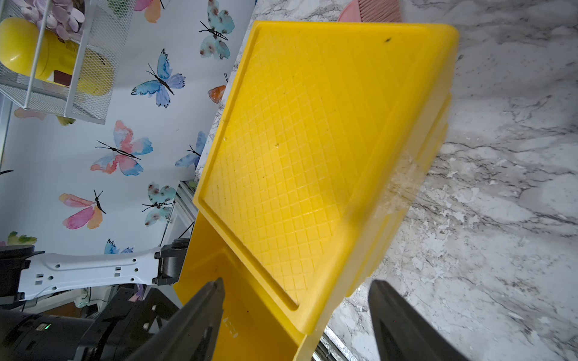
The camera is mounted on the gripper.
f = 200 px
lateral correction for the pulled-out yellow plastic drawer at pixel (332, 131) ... right
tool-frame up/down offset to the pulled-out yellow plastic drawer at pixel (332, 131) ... 5.1 cm up
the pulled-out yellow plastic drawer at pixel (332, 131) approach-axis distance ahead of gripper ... 8.8 cm
